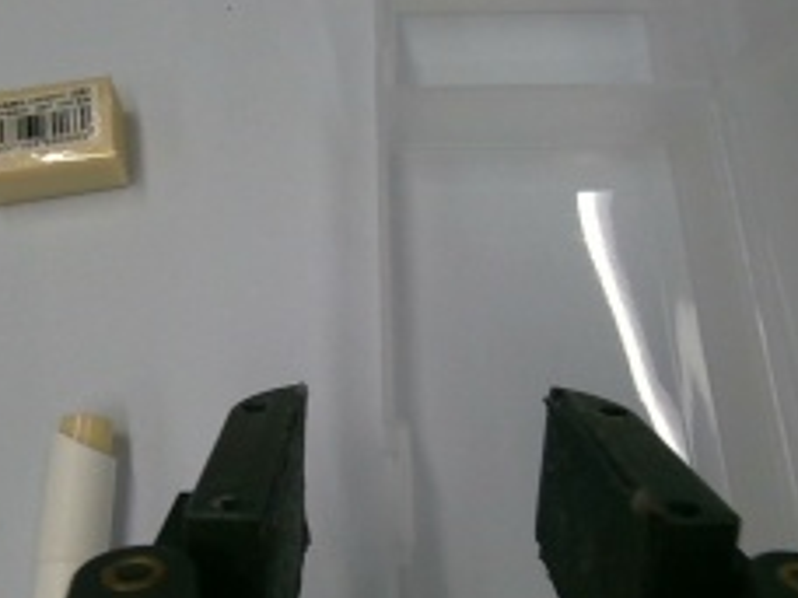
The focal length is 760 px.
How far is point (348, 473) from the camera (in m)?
0.153
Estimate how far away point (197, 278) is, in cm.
16.9
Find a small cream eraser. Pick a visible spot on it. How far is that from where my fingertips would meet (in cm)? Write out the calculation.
Where the fingertips would meet: at (409, 435), depth ≈ 11.2 cm
Small cream eraser: at (47, 134), depth ≈ 16.8 cm
Forward = object depth − fingertip depth = 16.8 − 11.2 = 5.6 cm
Right of the fingertips ≈ -7.6 cm
Down from the fingertips ≈ -6.3 cm
Total distance = √(forward² + right² + down²) = √(5.6² + (-7.6)² + (-6.3)²) = 11.3 cm
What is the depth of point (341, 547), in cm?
14.8
